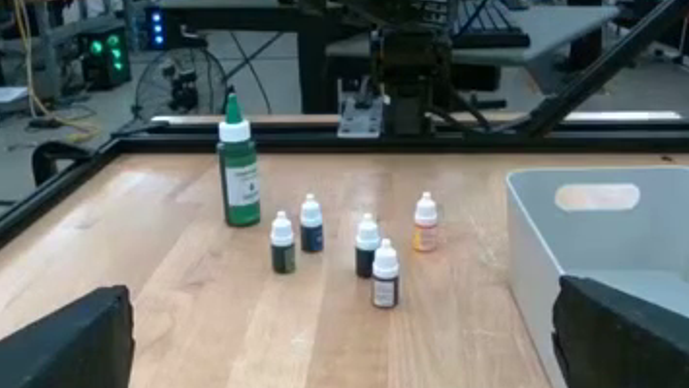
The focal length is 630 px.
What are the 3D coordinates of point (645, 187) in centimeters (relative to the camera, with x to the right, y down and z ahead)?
(20.1, -0.5, 44.5)

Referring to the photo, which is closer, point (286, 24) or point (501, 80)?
point (501, 80)

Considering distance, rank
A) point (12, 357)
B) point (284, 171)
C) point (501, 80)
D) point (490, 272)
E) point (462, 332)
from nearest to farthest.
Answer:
point (12, 357)
point (462, 332)
point (490, 272)
point (284, 171)
point (501, 80)

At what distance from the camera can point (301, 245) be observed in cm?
52.8

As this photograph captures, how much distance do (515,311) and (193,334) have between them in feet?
0.723

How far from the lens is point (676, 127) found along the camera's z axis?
76.3cm

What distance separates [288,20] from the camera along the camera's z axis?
115.2 cm

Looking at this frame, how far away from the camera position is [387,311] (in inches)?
17.49

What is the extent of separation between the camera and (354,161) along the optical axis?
0.732 meters

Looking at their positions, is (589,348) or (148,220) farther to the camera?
(148,220)

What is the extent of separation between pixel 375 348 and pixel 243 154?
8.76 inches

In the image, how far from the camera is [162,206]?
629mm

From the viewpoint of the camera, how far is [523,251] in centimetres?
40.9

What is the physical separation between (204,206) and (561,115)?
16.34 inches

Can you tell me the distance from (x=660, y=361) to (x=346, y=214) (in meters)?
0.516

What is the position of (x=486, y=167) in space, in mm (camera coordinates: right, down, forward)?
(152, -29, 705)

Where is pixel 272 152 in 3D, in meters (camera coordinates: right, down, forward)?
(-0.091, -0.052, 0.776)

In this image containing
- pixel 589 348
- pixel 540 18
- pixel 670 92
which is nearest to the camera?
pixel 589 348

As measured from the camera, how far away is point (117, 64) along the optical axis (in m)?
4.369

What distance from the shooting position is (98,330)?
3.39 inches

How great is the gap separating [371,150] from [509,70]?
36.7 centimetres

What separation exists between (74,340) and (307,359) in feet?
1.072

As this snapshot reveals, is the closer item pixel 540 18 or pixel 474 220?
pixel 474 220
